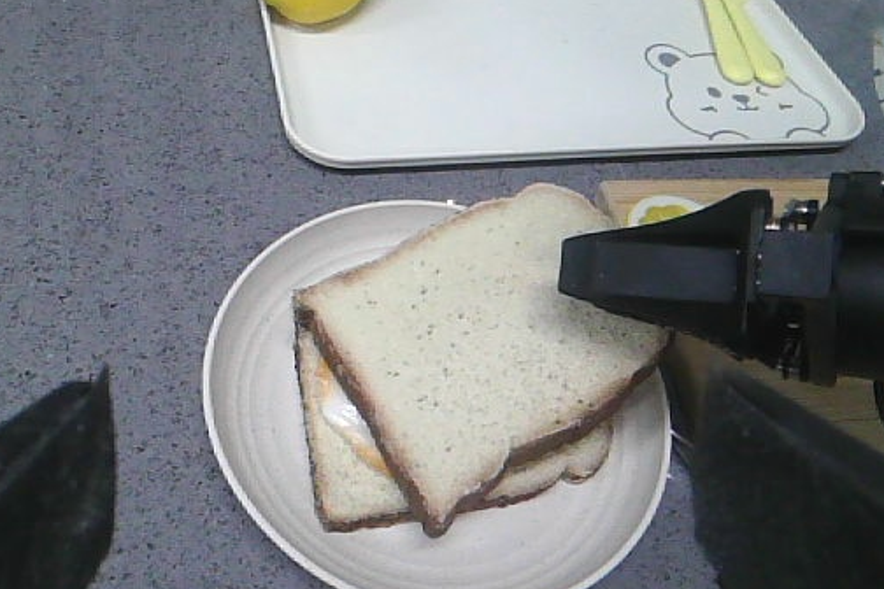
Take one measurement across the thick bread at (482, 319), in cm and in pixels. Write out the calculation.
Real size ≈ 11.0 cm
Opposite edges: (429, 230), (557, 443)
Apparent size = √((557 − 429)² + (443 − 230)²) = 249 px
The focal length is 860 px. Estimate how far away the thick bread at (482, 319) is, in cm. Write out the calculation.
Depth = focal length × real size / apparent size = 860 × 11.0 / 249 = 38.0 cm
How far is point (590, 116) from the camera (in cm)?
53.2
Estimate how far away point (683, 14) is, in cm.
62.4
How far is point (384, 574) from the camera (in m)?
0.325
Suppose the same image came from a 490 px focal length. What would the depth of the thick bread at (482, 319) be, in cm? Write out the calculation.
Depth = focal length × real size / apparent size = 490 × 11.0 / 249 = 21.6 cm
